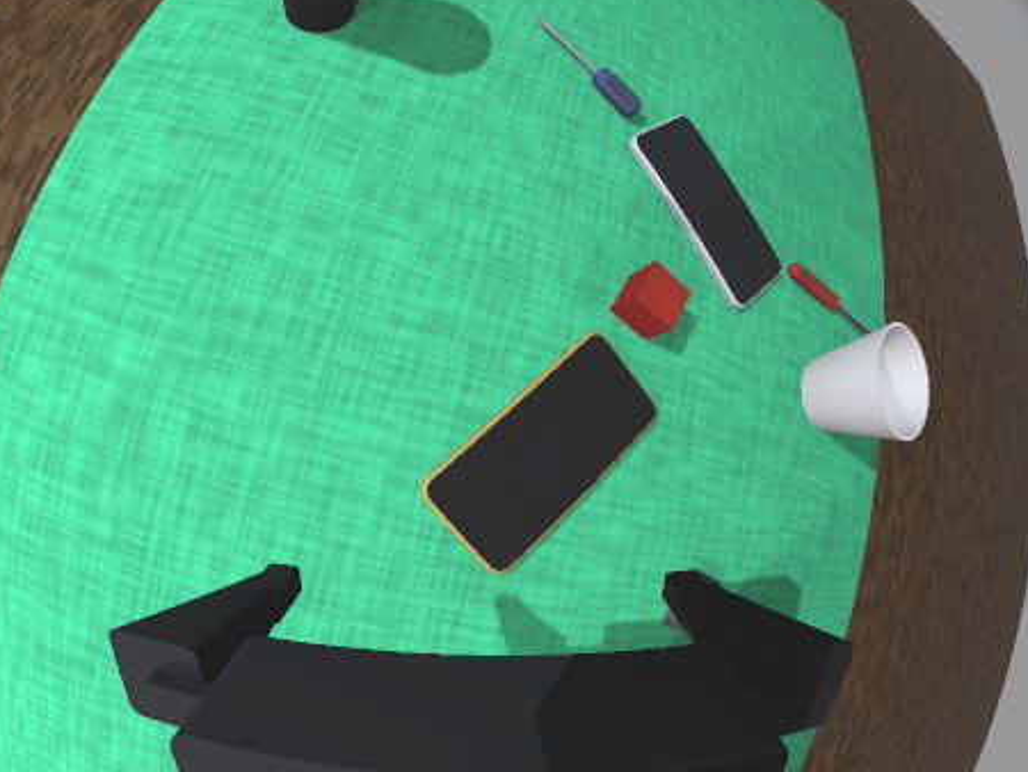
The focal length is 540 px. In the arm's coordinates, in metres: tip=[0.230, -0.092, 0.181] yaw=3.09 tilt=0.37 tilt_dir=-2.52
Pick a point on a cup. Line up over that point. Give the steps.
Cup: pixel (855, 393)
Going straight down, the gripper lands at: (404, 520)
Offset right in the picture ≈ 0.299 m
Offset up in the picture ≈ 0.071 m
Picture right, in the arm's axes = (cos(yaw), sin(yaw)) = (cos(3.09), sin(3.09)) = (-0.999, 0.052)
Picture up, in the arm's axes = (-sin(yaw), cos(yaw)) = (-0.052, -0.999)
Move = offset right × picture right + offset up × picture up = 0.299 × (-0.999, 0.052) + 0.071 × (-0.052, -0.999) = (-0.302, -0.055) m
Target = tip + move = (0.230, -0.092) + (-0.302, -0.055) = (-0.072, -0.147) m
Length of the move = √((-0.302)² + (-0.055)²) = 0.307 m
Lined up before the move (within 0.02 m)? 0.307 ≥ 0.02, so no
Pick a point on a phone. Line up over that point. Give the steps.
Phone: pixel (540, 453)
Going straight down, the gripper lands at: (404, 520)
Offset right in the picture ≈ 0.074 m
Offset up in the picture ≈ 0.037 m
Picture right, in the arm's axes = (cos(yaw), sin(yaw)) = (cos(3.09), sin(3.09)) = (-0.999, 0.052)
Picture up, in the arm's axes = (-sin(yaw), cos(yaw)) = (-0.052, -0.999)
Move = offset right × picture right + offset up × picture up = 0.074 × (-0.999, 0.052) + 0.037 × (-0.052, -0.999) = (-0.076, -0.033) m
Target = tip + move = (0.230, -0.092) + (-0.076, -0.033) = (0.154, -0.125) m
Length of the move = √((-0.076)² + (-0.033)²) = 0.083 m
Lined up before the move (within 0.02 m)? 0.083 ≥ 0.02, so no
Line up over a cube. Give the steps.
Cube: pixel (652, 300)
Going straight down, the gripper lands at: (404, 520)
Offset right in the picture ≈ 0.138 m
Offset up in the picture ≈ 0.126 m
Picture right, in the arm's axes = (cos(yaw), sin(yaw)) = (cos(3.09), sin(3.09)) = (-0.999, 0.052)
Picture up, in the arm's axes = (-sin(yaw), cos(yaw)) = (-0.052, -0.999)
Move = offset right × picture right + offset up × picture up = 0.138 × (-0.999, 0.052) + 0.126 × (-0.052, -0.999) = (-0.144, -0.119) m
Target = tip + move = (0.230, -0.092) + (-0.144, -0.119) = (0.086, -0.211) m
Length of the move = √((-0.144)² + (-0.119)²) = 0.187 m
Lined up before the move (within 0.02 m)? 0.187 ≥ 0.02, so no
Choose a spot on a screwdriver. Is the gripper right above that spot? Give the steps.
Screwdriver: pixel (604, 81)
Going straight down, the gripper lands at: (404, 520)
Offset right in the picture ≈ 0.127 m
Offset up in the picture ≈ 0.299 m
Picture right, in the arm's axes = (cos(yaw), sin(yaw)) = (cos(3.09), sin(3.09)) = (-0.999, 0.052)
Picture up, in the arm's axes = (-sin(yaw), cos(yaw)) = (-0.052, -0.999)
Move = offset right × picture right + offset up × picture up = 0.127 × (-0.999, 0.052) + 0.299 × (-0.052, -0.999) = (-0.142, -0.292) m
Target = tip + move = (0.230, -0.092) + (-0.142, -0.292) = (0.088, -0.384) m
Length of the move = √((-0.142)² + (-0.292)²) = 0.325 m
Lined up (within 0.02 m)? 0.325 ≥ 0.02, so no
